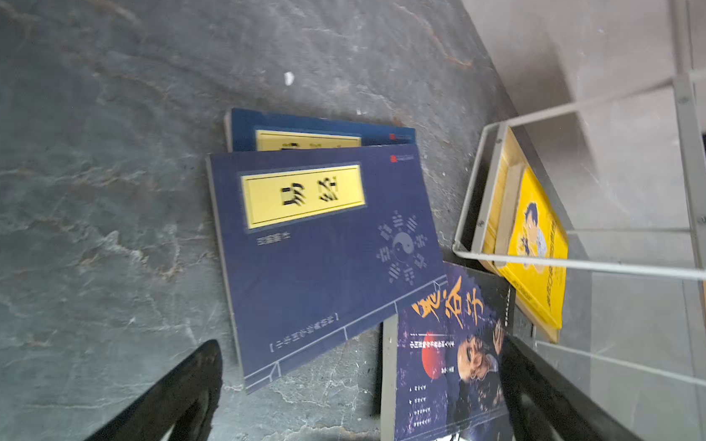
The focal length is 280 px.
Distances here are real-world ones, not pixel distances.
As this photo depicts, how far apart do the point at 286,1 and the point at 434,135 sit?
20.4cm

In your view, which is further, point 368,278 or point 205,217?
point 368,278

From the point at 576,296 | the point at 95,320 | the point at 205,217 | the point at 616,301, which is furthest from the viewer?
the point at 616,301

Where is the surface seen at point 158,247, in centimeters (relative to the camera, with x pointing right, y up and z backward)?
(-10.7, -1.3, -16.0)

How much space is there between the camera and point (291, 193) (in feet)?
0.63

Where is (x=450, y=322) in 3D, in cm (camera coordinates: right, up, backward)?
(10.1, -9.7, -29.4)

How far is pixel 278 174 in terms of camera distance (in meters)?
0.18

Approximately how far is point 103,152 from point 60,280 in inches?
2.36

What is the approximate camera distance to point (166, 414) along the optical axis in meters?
0.07

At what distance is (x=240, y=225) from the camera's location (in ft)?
0.56

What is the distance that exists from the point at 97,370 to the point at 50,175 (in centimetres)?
9.0

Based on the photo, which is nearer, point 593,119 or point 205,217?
point 205,217

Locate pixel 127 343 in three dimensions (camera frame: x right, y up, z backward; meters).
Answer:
(-0.115, -0.058, -0.152)

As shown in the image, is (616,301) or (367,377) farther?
(616,301)

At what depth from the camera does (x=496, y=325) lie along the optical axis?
34.6 centimetres

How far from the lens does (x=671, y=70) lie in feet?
1.27

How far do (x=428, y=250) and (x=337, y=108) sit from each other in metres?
0.15

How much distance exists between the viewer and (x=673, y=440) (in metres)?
0.63

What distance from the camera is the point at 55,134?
135 mm

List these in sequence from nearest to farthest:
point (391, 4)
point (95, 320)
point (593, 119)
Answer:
point (95, 320) < point (391, 4) < point (593, 119)

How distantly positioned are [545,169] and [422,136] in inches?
18.68

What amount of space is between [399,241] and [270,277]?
0.372 feet

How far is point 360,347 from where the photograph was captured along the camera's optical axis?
0.25 m
